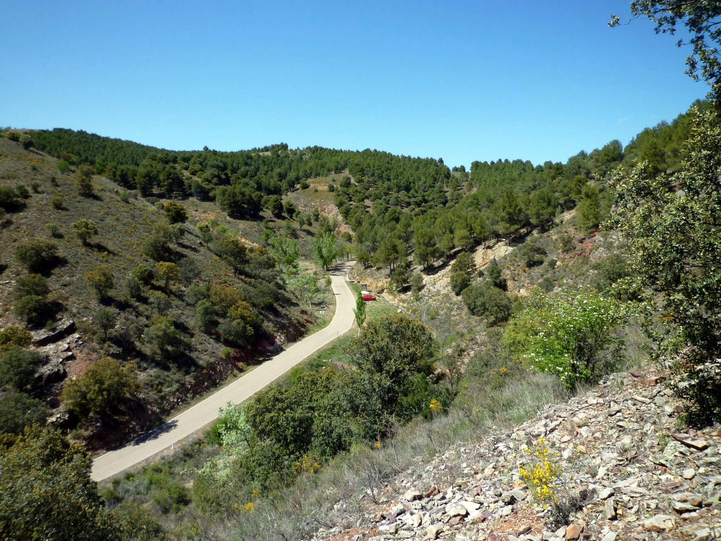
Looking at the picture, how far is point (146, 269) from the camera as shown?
34469mm

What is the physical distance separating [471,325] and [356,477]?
101 feet

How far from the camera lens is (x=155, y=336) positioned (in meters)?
27.8

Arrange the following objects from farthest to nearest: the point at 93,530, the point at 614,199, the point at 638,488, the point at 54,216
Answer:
the point at 54,216, the point at 93,530, the point at 614,199, the point at 638,488

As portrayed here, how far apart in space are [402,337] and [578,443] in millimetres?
14036

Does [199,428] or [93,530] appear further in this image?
[199,428]

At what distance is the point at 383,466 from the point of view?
912cm

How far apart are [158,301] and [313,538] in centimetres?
3088

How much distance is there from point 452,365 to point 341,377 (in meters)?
10.2

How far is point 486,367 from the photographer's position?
22.3 m

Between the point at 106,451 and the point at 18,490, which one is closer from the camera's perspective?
the point at 18,490

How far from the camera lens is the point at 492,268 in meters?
42.7

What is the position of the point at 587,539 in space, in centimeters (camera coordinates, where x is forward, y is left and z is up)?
(429, -288, -342)

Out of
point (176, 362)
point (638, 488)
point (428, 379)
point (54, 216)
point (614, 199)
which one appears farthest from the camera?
point (54, 216)

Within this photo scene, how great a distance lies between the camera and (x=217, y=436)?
2269cm

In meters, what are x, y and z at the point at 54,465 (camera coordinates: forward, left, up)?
(11.65, 10.56, -6.72)

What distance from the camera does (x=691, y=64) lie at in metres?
6.32

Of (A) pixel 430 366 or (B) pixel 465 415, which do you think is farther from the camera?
(A) pixel 430 366

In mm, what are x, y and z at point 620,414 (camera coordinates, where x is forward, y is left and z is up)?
(6945, -5348, -2951)

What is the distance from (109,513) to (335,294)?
47527mm

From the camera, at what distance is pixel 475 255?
53094 millimetres

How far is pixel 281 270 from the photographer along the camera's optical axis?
61.5 m

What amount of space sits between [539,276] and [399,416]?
1202 inches
